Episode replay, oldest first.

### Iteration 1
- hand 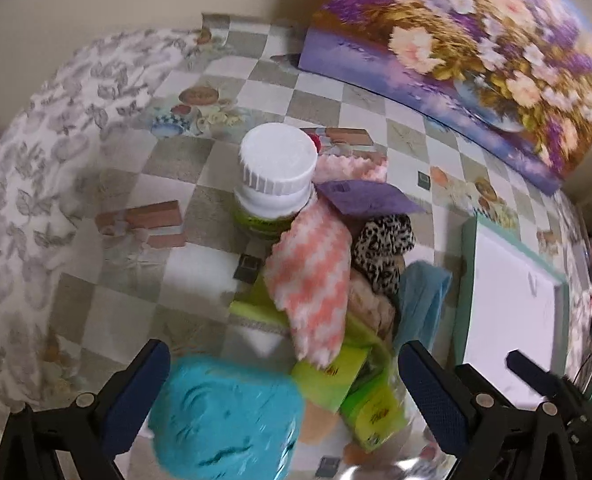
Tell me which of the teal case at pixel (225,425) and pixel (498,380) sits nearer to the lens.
The teal case at pixel (225,425)
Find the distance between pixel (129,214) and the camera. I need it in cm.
24 centimetres
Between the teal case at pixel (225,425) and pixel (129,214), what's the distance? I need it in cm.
22 centimetres
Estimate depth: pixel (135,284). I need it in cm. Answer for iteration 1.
21 centimetres

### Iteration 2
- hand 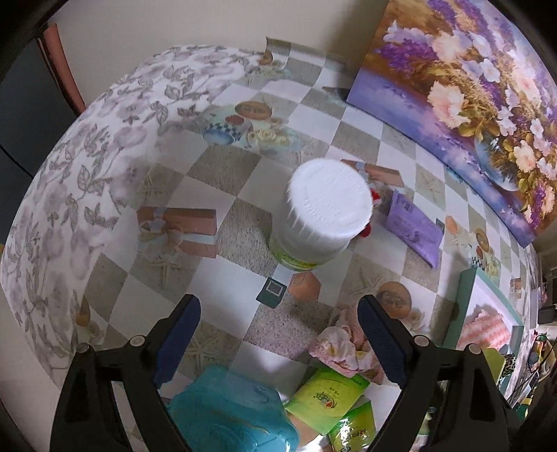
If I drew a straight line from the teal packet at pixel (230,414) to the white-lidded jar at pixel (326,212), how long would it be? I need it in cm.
12 centimetres
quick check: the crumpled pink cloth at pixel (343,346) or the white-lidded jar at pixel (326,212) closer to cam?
The white-lidded jar
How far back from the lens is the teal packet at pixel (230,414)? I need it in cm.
9 centimetres
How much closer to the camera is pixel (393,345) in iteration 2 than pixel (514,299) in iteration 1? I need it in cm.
22 centimetres

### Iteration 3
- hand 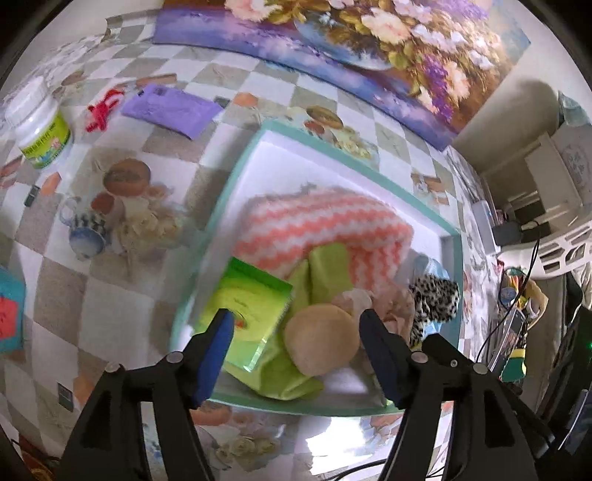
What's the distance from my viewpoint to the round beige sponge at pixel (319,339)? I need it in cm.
14 centimetres
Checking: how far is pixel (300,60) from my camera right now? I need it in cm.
26 centimetres

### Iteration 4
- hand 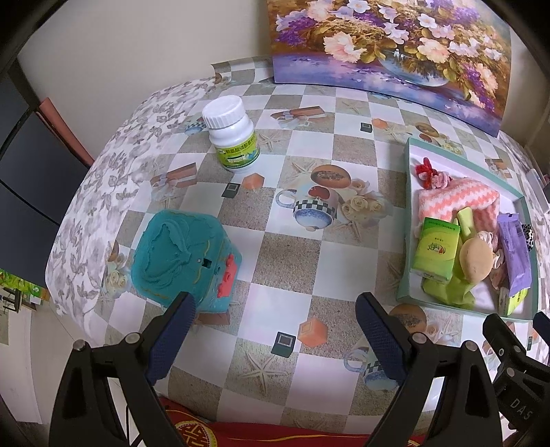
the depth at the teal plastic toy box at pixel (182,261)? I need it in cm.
15 centimetres
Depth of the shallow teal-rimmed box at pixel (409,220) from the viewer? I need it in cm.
20 centimetres
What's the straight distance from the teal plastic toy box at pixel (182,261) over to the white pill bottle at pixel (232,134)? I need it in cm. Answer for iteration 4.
16 centimetres
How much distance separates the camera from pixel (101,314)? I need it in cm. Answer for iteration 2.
16 centimetres
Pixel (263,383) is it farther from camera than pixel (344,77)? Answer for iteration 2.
No
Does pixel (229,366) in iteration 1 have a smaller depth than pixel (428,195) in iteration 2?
Yes
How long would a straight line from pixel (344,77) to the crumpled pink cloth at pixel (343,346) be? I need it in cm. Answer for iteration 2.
40 centimetres
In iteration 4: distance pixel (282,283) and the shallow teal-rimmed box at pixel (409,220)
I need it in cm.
16 centimetres
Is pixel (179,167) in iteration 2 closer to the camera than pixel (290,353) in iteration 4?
No
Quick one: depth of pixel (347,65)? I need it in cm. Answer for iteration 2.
27 centimetres
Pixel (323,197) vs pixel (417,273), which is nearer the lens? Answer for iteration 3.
Pixel (323,197)
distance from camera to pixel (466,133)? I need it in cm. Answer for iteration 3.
38 centimetres
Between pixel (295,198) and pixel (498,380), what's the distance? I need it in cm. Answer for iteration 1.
34 centimetres
